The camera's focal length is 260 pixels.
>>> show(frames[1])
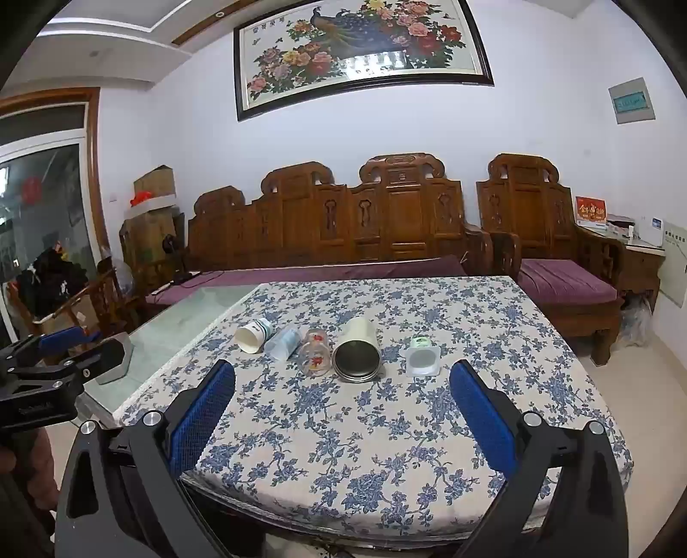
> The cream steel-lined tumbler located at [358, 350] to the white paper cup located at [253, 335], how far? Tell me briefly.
Close to 25.3 cm.
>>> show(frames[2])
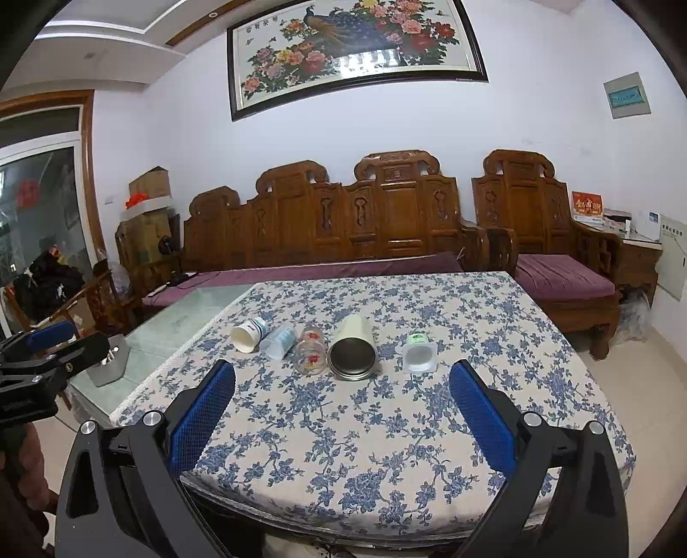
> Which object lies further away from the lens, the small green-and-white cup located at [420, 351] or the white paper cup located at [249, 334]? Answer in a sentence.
The white paper cup lies farther out.
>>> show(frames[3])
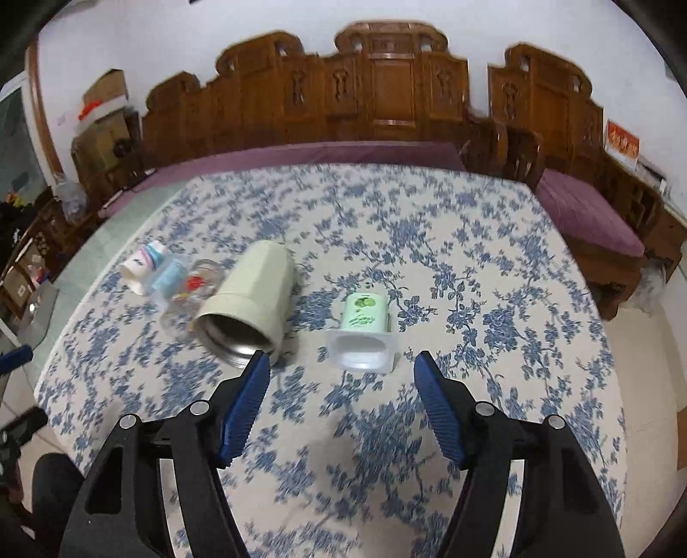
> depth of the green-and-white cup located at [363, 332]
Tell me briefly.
Approximately 22.9 cm.
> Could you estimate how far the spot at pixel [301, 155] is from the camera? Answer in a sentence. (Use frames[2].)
It's 159.2 cm away.
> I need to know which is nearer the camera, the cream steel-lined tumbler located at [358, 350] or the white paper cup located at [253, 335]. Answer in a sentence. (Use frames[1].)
The cream steel-lined tumbler is nearer the lens.
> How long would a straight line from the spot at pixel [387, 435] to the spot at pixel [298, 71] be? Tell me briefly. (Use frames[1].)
Roughly 204.5 cm in a straight line.
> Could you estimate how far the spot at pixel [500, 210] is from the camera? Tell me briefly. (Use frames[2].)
About 133.2 cm.
